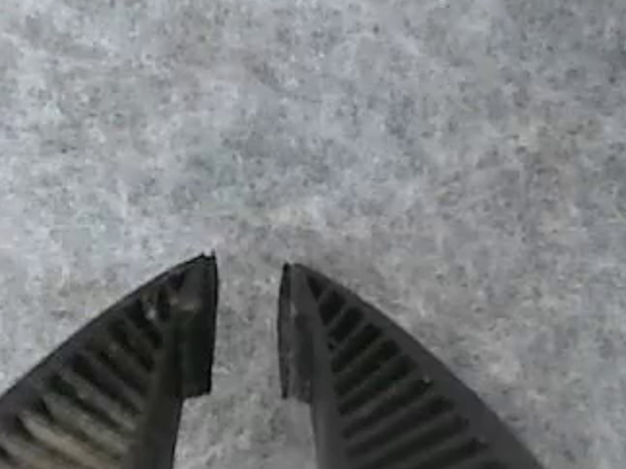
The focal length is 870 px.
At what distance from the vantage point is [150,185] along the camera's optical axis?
138mm

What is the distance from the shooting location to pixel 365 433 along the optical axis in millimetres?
100

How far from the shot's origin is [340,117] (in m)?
0.140

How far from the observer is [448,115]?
0.142 m

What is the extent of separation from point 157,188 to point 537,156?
0.062 meters

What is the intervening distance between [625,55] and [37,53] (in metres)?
0.096

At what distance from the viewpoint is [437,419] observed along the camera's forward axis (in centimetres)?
10.1

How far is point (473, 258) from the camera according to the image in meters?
0.142

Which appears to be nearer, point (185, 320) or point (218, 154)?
point (185, 320)

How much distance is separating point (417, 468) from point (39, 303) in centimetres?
6.9

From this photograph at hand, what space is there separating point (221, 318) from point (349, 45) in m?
0.048

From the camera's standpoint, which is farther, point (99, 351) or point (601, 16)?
point (601, 16)

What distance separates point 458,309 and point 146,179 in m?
0.054

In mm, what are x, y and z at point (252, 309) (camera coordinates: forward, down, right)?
(139, 12, -9)

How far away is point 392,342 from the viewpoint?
0.114 meters

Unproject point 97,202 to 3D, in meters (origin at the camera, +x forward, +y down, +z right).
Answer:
(0.137, -0.005, -0.034)

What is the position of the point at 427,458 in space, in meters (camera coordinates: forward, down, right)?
(0.096, 0.024, 0.012)

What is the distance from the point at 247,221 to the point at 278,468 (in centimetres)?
3.8

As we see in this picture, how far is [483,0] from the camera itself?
14.2cm

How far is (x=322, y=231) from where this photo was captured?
0.140 metres
